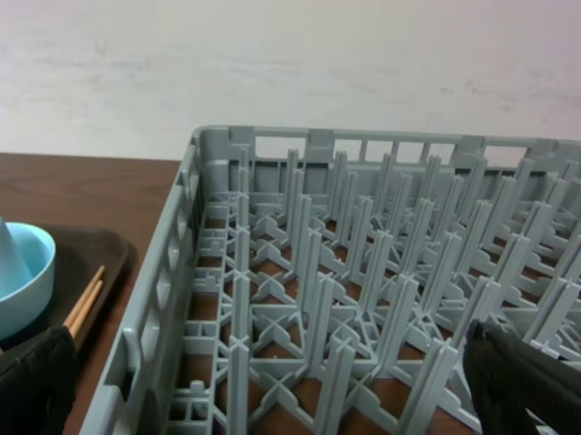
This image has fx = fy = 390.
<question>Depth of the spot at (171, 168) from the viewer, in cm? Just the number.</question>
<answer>57.6</answer>
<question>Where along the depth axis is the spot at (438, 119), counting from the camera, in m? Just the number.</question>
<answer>0.596</answer>
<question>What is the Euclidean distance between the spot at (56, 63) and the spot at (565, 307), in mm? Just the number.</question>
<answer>639</answer>
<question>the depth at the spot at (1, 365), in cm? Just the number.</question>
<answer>7.1</answer>
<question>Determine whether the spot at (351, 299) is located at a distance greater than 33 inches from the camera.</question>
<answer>No</answer>
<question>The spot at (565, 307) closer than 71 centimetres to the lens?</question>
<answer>Yes</answer>
